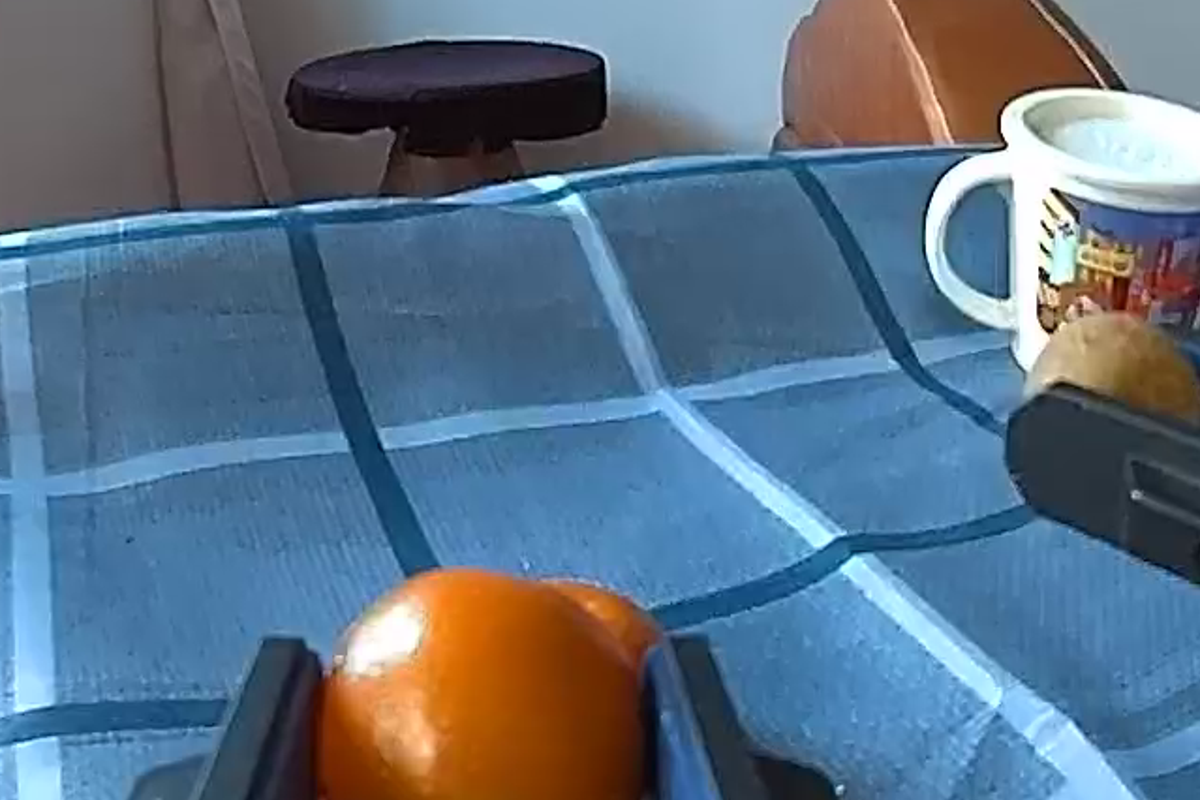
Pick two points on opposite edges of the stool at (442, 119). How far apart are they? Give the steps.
Actual size ~ 56.0 cm
Edges: (293, 119), (603, 119)
Size in the image = 603 - 293 = 310 px
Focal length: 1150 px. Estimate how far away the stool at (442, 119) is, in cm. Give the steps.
Distance from the camera = focal length * actual size / size in the image = 1150 * 56.0 / 310 = 207.7 cm
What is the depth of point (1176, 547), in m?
0.12
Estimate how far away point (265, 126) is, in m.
2.38
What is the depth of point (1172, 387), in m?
0.14
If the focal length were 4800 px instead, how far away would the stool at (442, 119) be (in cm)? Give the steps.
Distance from the camera = focal length * actual size / size in the image = 4800 * 56.0 / 310 = 867.1 cm
